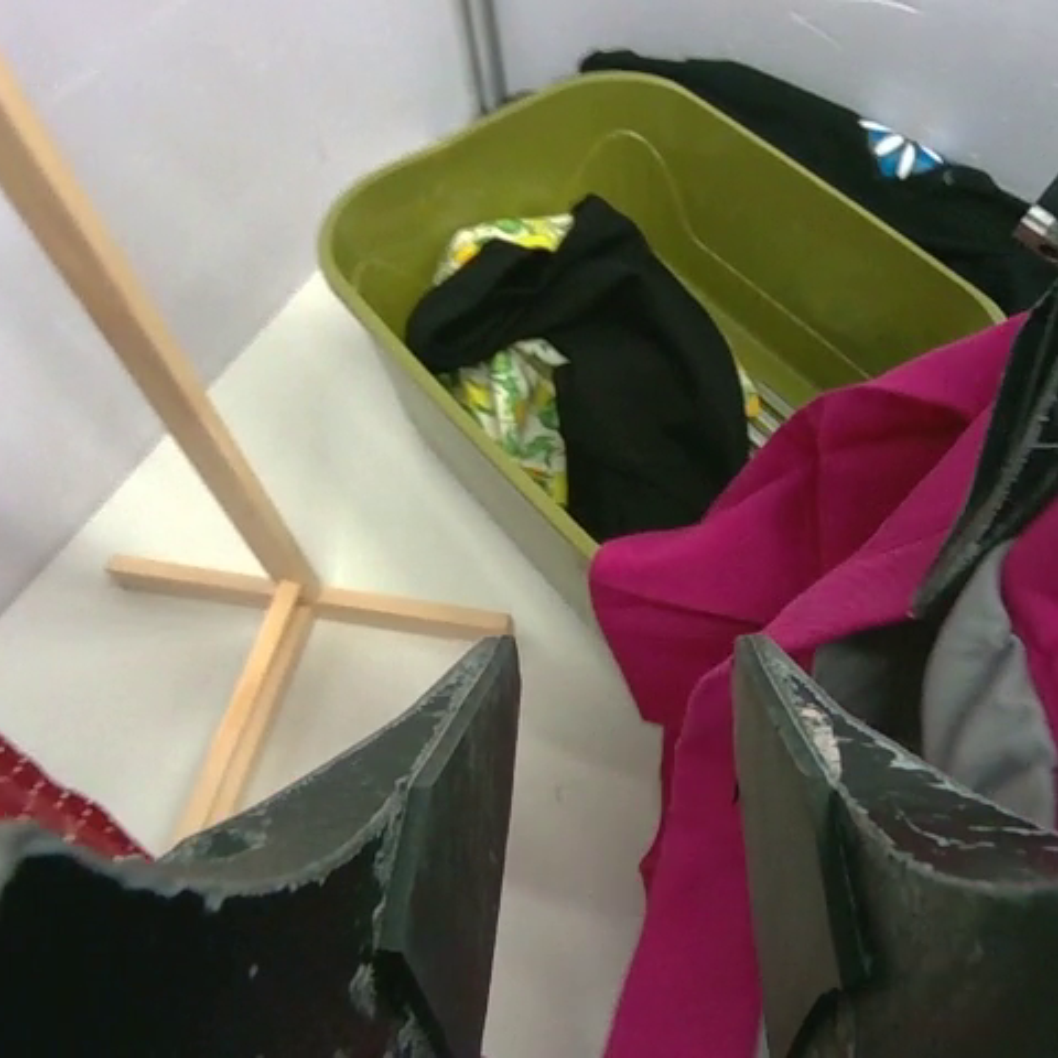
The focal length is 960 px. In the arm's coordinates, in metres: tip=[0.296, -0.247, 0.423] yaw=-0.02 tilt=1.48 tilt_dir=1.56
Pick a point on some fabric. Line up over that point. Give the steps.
Fabric: pixel (585, 296)
Where the gripper would land: (687, 1018)
Offset right in the picture ≈ -0.043 m
Offset up in the picture ≈ 0.359 m
Picture right, in the arm's axes = (cos(yaw), sin(yaw)) = (cos(-0.02), sin(-0.02)) = (1.000, -0.020)
Picture up, in the arm's axes = (-sin(yaw), cos(yaw)) = (0.020, 1.000)
Move = offset right × picture right + offset up × picture up = -0.043 × (1.000, -0.020) + 0.359 × (0.020, 1.000) = (-0.036, 0.360) m
Target = tip + move = (0.296, -0.247) + (-0.036, 0.360) = (0.260, 0.113) m
Distance to move = √((-0.036)² + 0.360²) = 0.362 m
Lined up before the move (within 0.02 m)? 0.362 ≥ 0.02, so no
